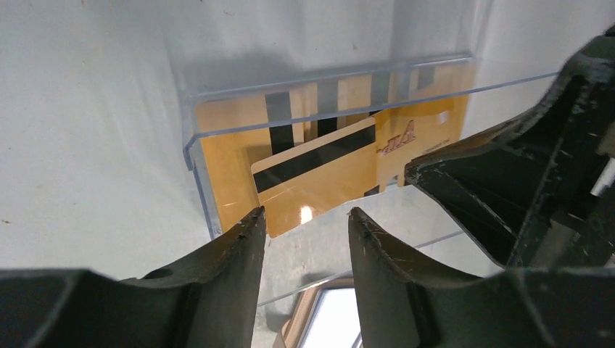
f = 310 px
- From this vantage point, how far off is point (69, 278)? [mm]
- 34 mm
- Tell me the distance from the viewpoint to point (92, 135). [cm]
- 15 cm
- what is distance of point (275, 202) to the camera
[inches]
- 7 in
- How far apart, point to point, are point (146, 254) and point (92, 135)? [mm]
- 78 mm
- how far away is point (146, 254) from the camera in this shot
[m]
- 0.19 m
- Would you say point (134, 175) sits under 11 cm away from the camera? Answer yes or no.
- No
